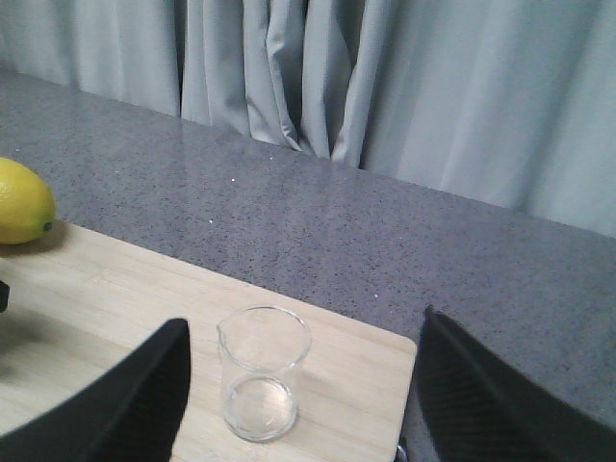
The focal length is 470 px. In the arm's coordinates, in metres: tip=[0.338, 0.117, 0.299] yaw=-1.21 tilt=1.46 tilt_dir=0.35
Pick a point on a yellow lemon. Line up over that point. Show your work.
Yellow lemon: at (21, 201)
Spot straight below the gripper: below the picture
Gap right in the picture ≈ -0.206 m
Gap up in the picture ≈ 0.236 m
Picture right, in the arm's axes = (cos(yaw), sin(yaw)) = (cos(-1.21), sin(-1.21)) = (0.353, -0.936)
Picture up, in the arm's axes = (-sin(yaw), cos(yaw)) = (0.936, 0.353)
Move = gap right × picture right + gap up × picture up = -0.206 × (0.353, -0.936) + 0.236 × (0.936, 0.353) = (0.148, 0.276) m
Goal = tip + move = (0.338, 0.117) + (0.148, 0.276) = (0.486, 0.393) m
Length of the move = √(0.148² + 0.276²) = 0.313 m
Lined up already (within 0.02 m)? 0.313 ≥ 0.02, so no
